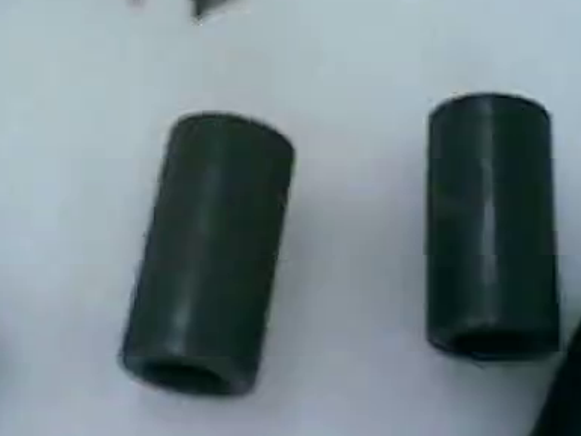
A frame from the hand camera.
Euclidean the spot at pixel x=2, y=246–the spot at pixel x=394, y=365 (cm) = 14.5
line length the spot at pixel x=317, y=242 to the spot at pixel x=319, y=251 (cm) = 0.3
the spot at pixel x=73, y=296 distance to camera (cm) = 23.9
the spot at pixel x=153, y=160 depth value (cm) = 22.3
